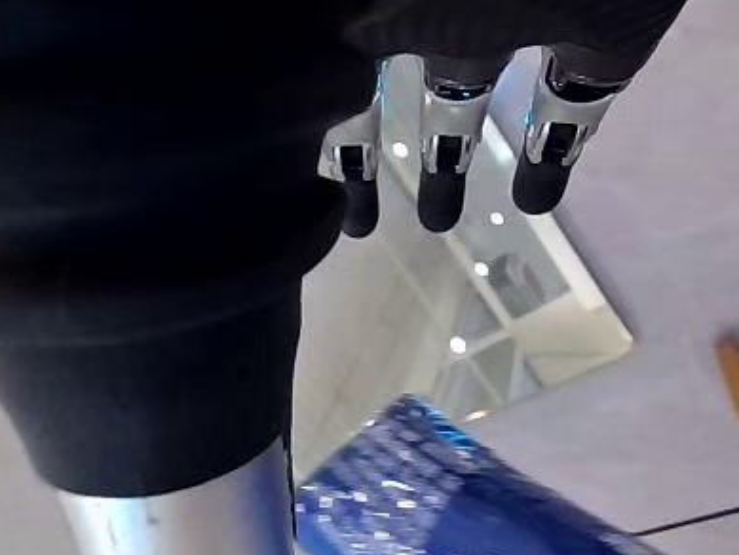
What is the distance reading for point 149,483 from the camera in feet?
0.195

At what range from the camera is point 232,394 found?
6.0cm

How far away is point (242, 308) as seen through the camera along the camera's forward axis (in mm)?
56

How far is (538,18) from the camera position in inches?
3.01

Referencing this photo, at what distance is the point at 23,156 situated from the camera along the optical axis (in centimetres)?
4.4

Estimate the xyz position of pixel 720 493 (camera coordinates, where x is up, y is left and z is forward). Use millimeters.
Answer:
(-200, -326, 519)

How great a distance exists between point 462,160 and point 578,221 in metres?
0.300

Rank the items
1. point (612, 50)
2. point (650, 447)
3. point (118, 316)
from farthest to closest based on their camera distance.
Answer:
point (650, 447) > point (612, 50) > point (118, 316)

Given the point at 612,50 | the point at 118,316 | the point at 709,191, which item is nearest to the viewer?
the point at 118,316

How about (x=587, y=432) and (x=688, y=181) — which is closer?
(x=688, y=181)

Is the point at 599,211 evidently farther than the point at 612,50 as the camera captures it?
Yes

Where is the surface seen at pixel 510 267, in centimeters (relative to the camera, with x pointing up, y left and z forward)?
(0.8, -12.0, 49.5)

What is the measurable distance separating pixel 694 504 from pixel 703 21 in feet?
1.368

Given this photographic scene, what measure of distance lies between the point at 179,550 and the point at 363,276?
494 mm

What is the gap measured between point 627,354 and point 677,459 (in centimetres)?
12.2

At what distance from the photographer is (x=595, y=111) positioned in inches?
5.95

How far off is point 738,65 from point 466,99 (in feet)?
1.056

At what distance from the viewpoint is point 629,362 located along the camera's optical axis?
49.0 centimetres

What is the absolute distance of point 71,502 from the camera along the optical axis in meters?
0.064

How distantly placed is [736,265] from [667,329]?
6.9 centimetres

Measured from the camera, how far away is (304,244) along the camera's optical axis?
0.201ft

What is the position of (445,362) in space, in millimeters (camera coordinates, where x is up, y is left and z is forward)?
(-84, -75, 563)

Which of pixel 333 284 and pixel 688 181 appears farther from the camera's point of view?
pixel 333 284
